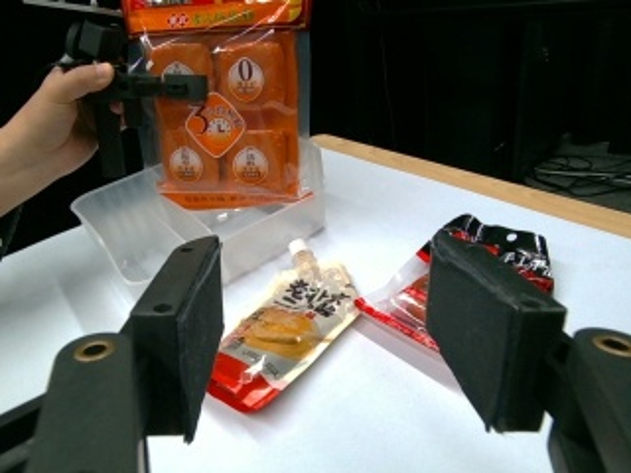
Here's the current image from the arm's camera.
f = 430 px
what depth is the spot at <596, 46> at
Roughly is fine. ~1.84 m
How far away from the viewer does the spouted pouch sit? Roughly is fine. ~0.33 m
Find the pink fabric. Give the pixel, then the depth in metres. I don't see any pink fabric in this image.
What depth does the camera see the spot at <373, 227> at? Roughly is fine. ~0.46 m
